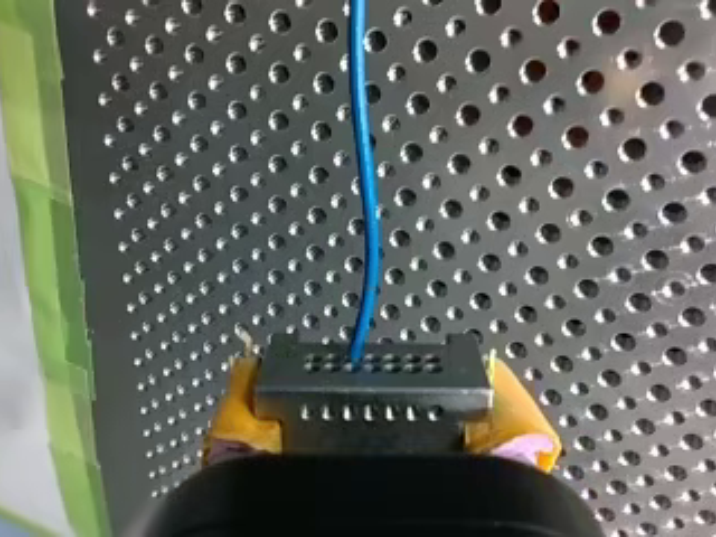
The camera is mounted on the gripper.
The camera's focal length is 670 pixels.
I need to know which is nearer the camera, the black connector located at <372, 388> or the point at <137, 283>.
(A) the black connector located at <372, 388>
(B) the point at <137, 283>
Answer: A
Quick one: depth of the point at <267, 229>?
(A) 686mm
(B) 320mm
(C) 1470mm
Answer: B
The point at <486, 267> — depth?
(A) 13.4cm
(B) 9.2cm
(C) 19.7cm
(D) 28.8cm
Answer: D
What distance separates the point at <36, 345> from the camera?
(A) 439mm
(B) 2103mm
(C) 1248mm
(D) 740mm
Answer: A
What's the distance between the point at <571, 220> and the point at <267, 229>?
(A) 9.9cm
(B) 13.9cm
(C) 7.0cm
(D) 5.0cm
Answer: B
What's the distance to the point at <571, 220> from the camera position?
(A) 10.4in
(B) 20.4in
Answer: A
